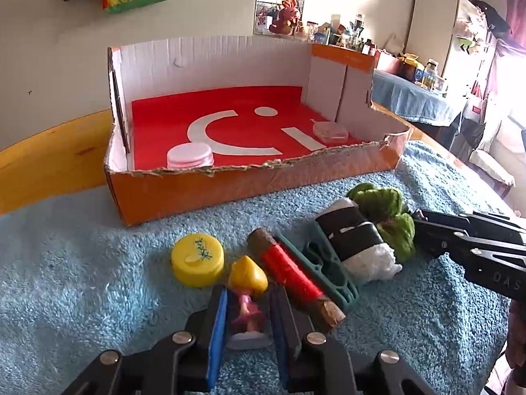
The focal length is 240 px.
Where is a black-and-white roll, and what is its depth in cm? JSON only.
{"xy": [353, 238], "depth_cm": 13.7}
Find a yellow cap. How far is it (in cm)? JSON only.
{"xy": [197, 259], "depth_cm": 12.5}
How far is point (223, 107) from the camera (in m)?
0.306
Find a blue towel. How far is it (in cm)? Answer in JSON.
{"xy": [50, 272], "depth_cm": 12.0}
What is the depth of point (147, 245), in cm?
14.0
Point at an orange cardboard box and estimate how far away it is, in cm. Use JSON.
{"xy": [250, 189], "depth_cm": 16.9}
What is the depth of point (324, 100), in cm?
30.8
